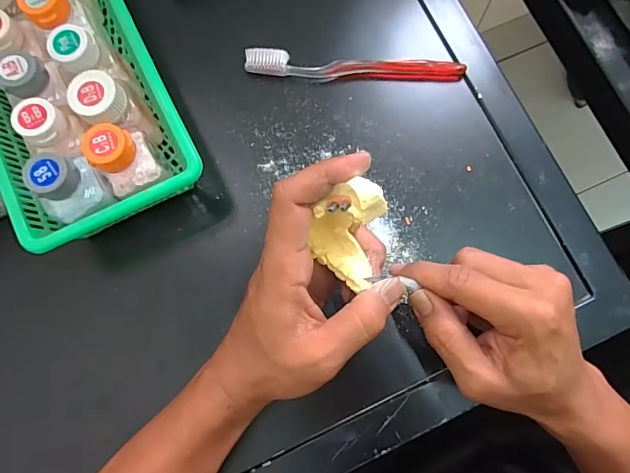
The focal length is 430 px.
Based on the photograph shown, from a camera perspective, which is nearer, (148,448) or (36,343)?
(148,448)

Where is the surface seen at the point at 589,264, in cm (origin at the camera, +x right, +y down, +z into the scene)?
(22.4, 2.3, 34.5)

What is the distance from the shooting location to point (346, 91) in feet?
1.26

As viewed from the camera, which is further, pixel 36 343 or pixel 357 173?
pixel 36 343

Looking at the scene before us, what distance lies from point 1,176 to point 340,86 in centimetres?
26.9

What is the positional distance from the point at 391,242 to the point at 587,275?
16.2cm

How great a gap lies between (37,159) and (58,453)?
27.7 cm

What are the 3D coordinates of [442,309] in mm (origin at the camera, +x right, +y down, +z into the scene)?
(80, 46, 268)

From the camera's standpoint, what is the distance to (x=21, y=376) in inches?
16.04

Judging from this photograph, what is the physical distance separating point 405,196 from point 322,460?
217 mm

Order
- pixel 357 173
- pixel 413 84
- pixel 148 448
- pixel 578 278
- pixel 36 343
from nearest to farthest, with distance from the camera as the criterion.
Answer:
pixel 357 173, pixel 148 448, pixel 578 278, pixel 413 84, pixel 36 343

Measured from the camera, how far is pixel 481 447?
43.5 cm

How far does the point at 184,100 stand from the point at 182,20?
87 millimetres

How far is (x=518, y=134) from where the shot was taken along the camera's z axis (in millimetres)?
368

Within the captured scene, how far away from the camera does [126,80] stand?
1.134ft

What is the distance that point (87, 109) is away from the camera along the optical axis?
0.31m

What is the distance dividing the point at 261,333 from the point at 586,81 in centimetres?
32.2

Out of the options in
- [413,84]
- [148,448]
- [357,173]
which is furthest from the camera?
[413,84]

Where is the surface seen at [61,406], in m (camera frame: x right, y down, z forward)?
(-0.238, 0.160, 0.418)

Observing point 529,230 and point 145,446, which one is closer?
point 145,446

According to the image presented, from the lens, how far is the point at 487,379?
25.7cm

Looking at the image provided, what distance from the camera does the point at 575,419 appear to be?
0.27m

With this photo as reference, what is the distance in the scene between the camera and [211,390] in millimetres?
272
